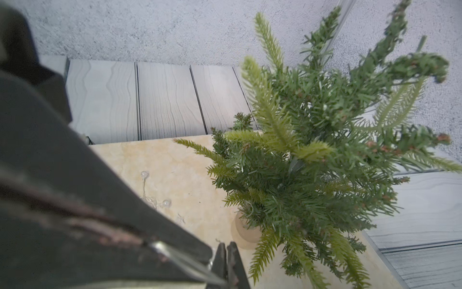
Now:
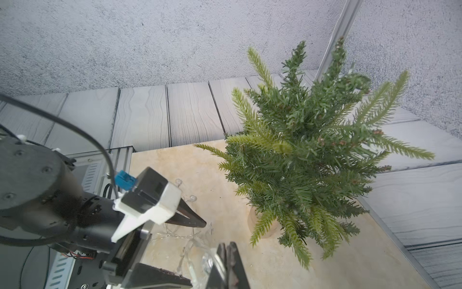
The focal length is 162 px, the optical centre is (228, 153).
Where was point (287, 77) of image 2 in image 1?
[308, 58]
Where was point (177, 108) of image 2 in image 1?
[149, 94]
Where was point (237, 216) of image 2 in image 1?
[218, 224]
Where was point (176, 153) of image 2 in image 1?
[147, 148]
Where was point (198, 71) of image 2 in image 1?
[178, 52]
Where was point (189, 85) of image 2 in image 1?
[167, 68]
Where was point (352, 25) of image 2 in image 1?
[342, 26]
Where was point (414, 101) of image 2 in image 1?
hidden
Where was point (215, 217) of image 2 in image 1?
[194, 225]
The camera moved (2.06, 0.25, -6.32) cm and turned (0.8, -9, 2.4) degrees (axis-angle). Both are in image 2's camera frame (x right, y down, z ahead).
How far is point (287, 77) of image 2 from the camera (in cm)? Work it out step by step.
In image 1: (308, 58)
Lens distortion: small, but non-square pixels can throw off triangulation
Depth ≈ 20.4 cm
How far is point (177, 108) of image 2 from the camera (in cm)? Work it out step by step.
In image 1: (149, 94)
Lens distortion: small
Without the rotation = (149, 94) rotated by (-0.8, 9, -2.4) degrees = (177, 103)
Shift in y = 103 - 108 = -5 px, too small to triangulate
Depth ≈ 53.5 cm
